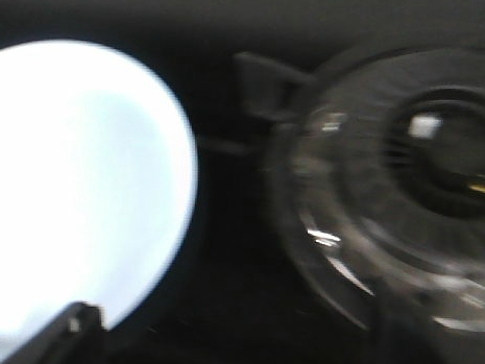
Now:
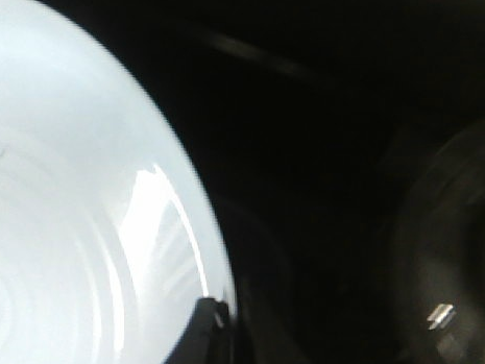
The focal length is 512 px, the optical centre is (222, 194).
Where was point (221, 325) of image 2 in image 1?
on the gripper
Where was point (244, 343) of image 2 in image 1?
on the gripper
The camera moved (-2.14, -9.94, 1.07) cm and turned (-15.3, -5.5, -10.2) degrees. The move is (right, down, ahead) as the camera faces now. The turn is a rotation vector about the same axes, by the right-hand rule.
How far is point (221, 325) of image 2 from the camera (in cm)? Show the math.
In image 1: it moves with the camera, so can't triangulate
Depth by eye ≈ 9.7 cm
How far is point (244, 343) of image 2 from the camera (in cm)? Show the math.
In image 1: it moves with the camera, so can't triangulate
Depth by eye ≈ 9.2 cm
